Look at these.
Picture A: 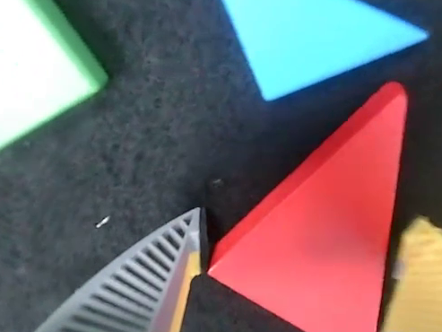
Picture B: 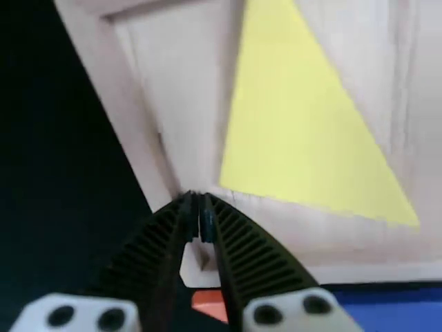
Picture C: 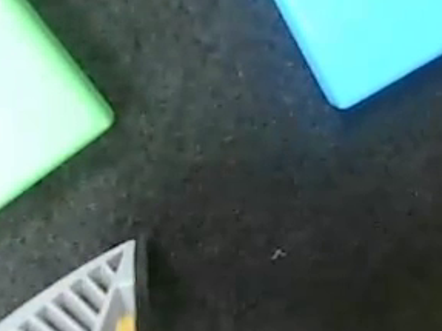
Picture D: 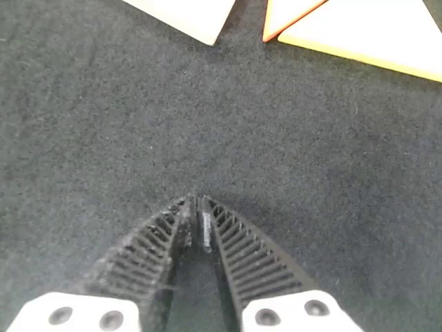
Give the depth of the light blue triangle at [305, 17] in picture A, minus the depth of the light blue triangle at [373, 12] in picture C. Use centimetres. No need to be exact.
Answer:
-3
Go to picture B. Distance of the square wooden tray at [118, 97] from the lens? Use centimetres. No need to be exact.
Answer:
11
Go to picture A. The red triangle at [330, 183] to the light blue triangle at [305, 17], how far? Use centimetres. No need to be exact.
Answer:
4
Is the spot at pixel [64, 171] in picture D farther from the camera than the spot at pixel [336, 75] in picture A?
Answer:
Yes.
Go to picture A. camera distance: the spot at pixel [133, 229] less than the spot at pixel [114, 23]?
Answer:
No.
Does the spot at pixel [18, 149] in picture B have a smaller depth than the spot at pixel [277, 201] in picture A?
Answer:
No.
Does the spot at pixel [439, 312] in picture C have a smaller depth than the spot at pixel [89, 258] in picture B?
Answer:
Yes.
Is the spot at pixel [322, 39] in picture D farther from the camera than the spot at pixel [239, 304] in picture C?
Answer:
Yes.
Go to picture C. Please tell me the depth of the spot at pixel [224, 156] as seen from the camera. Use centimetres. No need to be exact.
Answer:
12
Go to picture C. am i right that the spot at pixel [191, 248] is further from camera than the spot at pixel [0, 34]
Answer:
Yes.
